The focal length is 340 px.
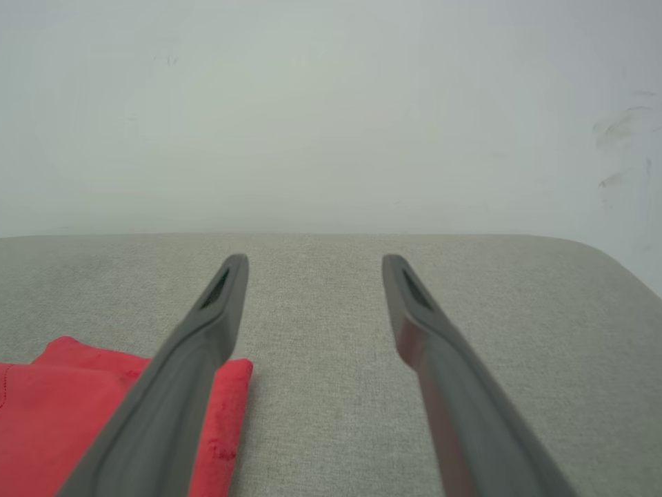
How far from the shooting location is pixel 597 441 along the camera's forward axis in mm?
241

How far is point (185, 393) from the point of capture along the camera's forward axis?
65 millimetres

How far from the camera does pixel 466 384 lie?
0.225ft

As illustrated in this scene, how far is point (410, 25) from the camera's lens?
50.2cm

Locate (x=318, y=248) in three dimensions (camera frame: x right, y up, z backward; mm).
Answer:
(-17, 1, -470)

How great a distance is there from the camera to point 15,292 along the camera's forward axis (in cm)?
39.9

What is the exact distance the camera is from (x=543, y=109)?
0.548 meters

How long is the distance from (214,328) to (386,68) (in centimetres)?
55.8

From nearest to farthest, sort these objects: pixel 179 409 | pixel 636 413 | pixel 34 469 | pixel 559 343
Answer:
pixel 179 409, pixel 34 469, pixel 636 413, pixel 559 343

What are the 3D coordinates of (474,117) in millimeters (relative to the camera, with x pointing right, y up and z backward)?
(233, 215, -561)

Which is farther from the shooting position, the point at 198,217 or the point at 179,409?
the point at 198,217

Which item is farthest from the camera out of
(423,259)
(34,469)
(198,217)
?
(198,217)

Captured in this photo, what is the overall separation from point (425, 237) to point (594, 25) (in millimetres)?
392

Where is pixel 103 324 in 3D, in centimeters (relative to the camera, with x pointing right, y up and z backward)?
(-24.4, -8.1, -34.3)

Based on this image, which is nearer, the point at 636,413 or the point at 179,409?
the point at 179,409

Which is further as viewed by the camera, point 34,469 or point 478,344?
point 478,344

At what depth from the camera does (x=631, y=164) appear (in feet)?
1.908

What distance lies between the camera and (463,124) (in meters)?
0.569

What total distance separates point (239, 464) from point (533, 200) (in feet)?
2.070

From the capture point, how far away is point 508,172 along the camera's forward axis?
1.982 feet

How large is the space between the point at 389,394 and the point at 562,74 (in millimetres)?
549

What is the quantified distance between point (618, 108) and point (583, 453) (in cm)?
54.9
